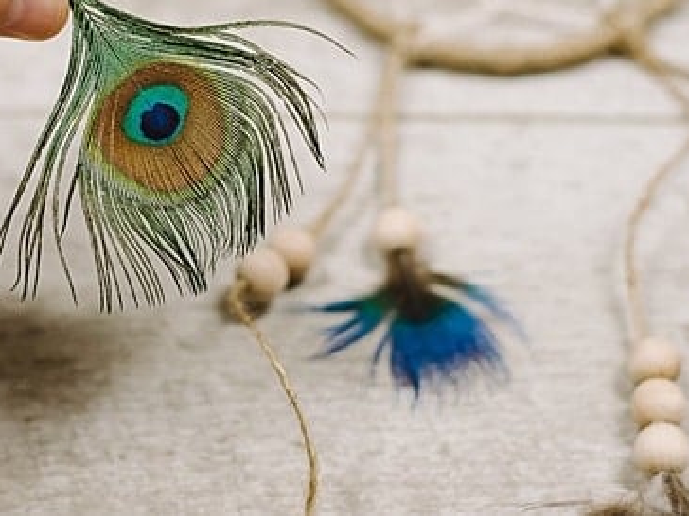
Say the depth of the twine string @ x=661, y=174. Measure in millimeters. ~628 millimeters.
Give me the direct distance from the twine string @ x=661, y=174 to the blue feather @ x=424, y=326. Measure in millimeters. ~90 millimeters.
Is point x=212, y=227 in front of point x=447, y=89, as seen from the camera? (Y/N) Y.
what is distance of the blue feather @ x=424, y=326 to the camera
Measure in millimeters. ~595 millimeters.
How far away does point x=644, y=50 sit from the point where this was shot (millimeters)? ~654 millimeters.
depth from camera for point x=360, y=53
Measure in millimeters. ~665 millimeters.
How much distance lies between point x=447, y=89 and point x=212, y=227, point to point (millimeters)? ~123 millimeters.
